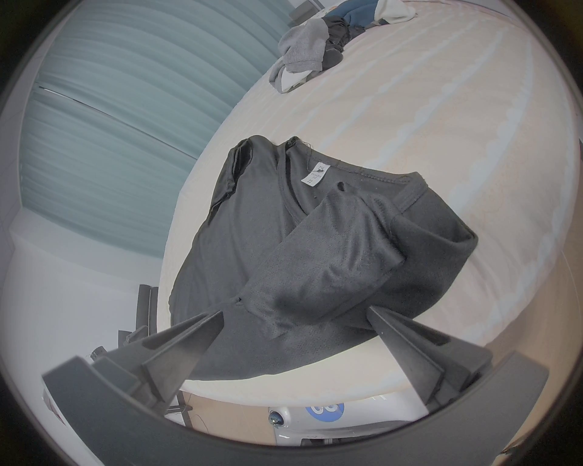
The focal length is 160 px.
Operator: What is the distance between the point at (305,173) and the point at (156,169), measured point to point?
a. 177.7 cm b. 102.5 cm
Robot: a
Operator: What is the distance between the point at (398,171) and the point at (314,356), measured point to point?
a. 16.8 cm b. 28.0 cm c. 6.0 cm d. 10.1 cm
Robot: a
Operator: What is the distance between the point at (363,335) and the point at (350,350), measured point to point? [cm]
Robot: 1.5 cm
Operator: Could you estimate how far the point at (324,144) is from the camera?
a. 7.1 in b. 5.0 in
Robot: a
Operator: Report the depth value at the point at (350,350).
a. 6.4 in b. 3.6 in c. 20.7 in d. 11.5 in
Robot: b
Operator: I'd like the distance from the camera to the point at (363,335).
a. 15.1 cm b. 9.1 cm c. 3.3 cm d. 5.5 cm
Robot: b
